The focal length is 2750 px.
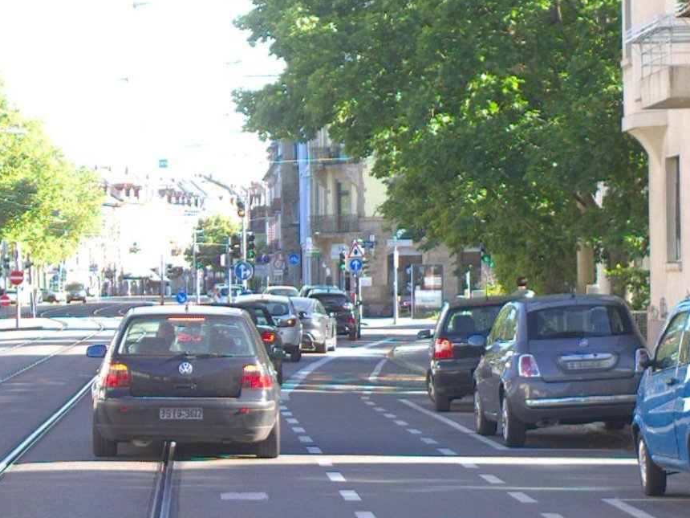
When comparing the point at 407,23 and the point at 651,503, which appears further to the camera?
the point at 407,23

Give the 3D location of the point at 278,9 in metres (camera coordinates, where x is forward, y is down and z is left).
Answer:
(47.64, -4.28, 1.16)

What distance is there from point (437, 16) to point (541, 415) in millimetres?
18709

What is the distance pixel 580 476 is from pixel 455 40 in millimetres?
21727

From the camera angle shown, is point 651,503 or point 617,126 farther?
point 617,126

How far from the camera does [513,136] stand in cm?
4413

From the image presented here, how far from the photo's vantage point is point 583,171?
140 feet

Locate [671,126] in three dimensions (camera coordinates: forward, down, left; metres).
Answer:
(40.58, -1.92, -4.77)

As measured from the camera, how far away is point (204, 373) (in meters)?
24.0

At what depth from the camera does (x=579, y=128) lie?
1699 inches

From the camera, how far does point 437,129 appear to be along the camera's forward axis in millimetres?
45567

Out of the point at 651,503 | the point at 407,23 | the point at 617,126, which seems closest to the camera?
the point at 651,503

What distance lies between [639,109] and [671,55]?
3.77 m

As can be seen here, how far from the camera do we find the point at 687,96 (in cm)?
3566

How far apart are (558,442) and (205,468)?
5.79 m

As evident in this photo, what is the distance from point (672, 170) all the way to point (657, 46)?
2.03 meters

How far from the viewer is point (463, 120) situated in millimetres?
45046

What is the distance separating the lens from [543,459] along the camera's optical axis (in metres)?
25.2

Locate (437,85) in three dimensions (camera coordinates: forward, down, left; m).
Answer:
(44.69, -2.78, -1.49)

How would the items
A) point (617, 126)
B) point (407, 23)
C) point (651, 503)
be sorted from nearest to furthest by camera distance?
point (651, 503), point (617, 126), point (407, 23)

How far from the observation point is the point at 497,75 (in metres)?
44.9

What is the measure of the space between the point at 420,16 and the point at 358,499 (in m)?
25.7
